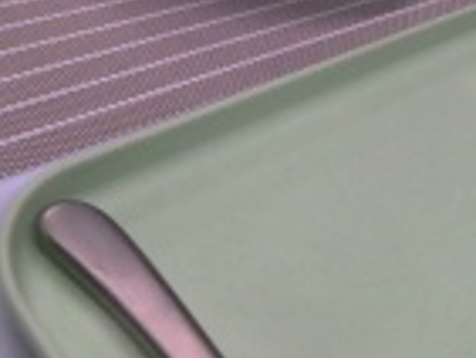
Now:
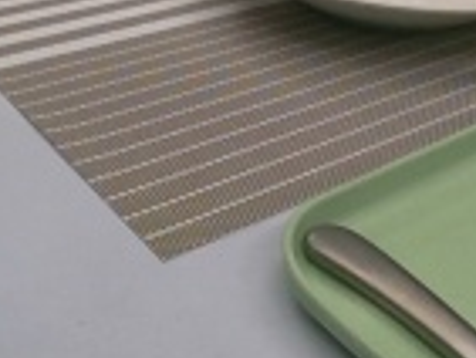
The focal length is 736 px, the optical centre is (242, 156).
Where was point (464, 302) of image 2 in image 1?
[224, 310]
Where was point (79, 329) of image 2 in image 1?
out of view
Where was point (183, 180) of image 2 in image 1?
out of view
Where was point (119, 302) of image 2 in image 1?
out of view
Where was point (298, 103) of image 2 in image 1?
[84, 22]
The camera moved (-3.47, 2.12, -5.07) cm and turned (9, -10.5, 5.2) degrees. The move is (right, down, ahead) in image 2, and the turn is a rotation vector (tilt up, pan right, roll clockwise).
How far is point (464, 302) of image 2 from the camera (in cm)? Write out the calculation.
Same point in image 1: (224, 310)
Lens distortion: small
With the camera's turn undone = (224, 310) rotated by (-9, 10.5, -5.2) degrees = (383, 434)
Disparity in y = 434 - 302 = 132 px
Pixels from centre = 434 - 156 = 278 px
Depth = (focal length · move down - pixels from centre · move ahead) / disparity = (736 · 2.12 - 278 · (-5.07)) / 132 = (1560.32 - (-1409.46)) / 132 = 2969.78 / 132 = 22.5 cm
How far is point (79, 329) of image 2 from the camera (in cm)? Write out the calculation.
Same point in image 1: out of view, so can't triangulate
Estimated depth ≈ 21.1 cm
